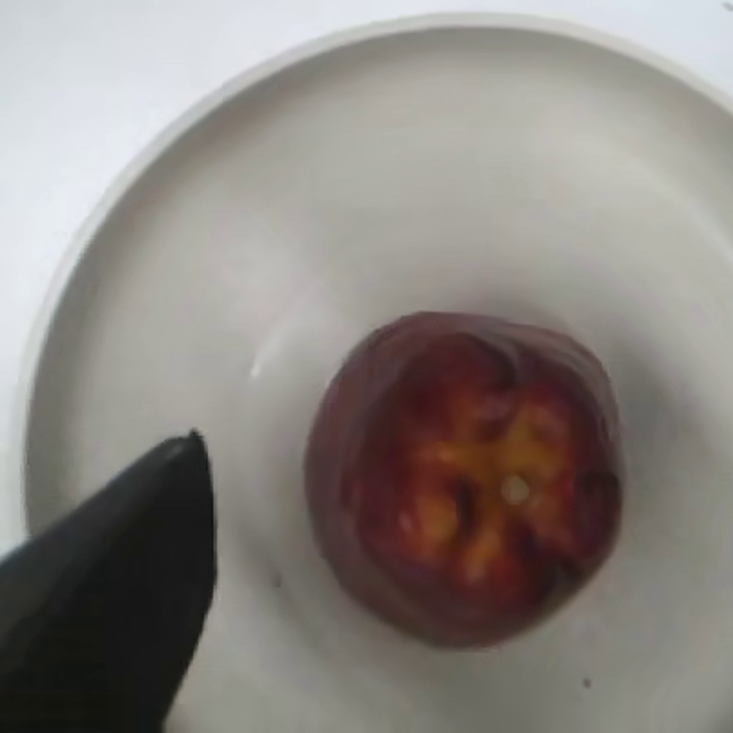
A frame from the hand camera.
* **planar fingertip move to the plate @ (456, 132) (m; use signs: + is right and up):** -0.003, 0.016
